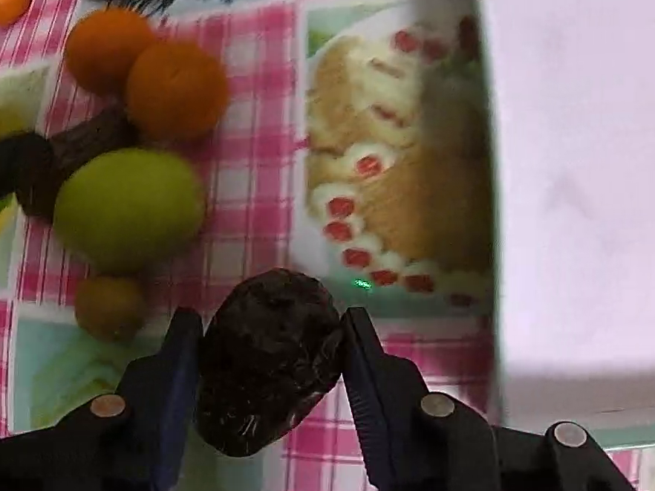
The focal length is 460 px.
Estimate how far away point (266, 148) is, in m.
0.160
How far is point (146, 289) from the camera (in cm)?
16.1
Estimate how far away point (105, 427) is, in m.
0.069
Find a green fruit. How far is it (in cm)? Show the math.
Location: (134, 207)
Opposite edges: (98, 156), (157, 262)
Size in pixels = √((157 - 98)² + (262 - 156)²) = 121 px
True size ≈ 3.9 cm
Distance = focal length × true size / size in pixels = 460 × 3.9 / 121 = 14.8 cm
